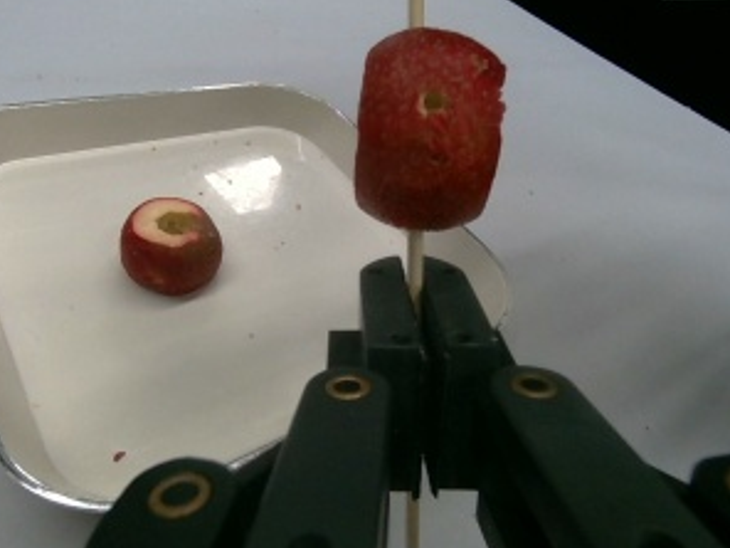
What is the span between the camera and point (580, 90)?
15.19 inches

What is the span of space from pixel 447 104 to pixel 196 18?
0.28m

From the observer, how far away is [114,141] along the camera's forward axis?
20.1 centimetres

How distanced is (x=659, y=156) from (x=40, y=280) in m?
0.34

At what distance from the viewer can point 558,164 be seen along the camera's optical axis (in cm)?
29.3

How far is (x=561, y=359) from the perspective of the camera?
0.614 feet

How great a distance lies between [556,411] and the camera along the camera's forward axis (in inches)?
2.60

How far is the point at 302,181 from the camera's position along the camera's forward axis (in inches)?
8.54

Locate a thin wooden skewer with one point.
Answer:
(415,257)

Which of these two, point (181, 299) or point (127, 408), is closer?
point (127, 408)

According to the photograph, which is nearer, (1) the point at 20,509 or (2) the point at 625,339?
(1) the point at 20,509

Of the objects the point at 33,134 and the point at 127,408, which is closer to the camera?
the point at 127,408

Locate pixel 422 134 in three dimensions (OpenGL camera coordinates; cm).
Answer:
(0.9, 2.1, -8.1)

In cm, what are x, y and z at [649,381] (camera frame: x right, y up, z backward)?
(10.0, -3.8, -19.0)

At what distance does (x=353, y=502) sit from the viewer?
0.170ft

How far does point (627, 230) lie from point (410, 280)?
0.662 ft

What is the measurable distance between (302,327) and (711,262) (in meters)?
0.21

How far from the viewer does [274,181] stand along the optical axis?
0.21 meters
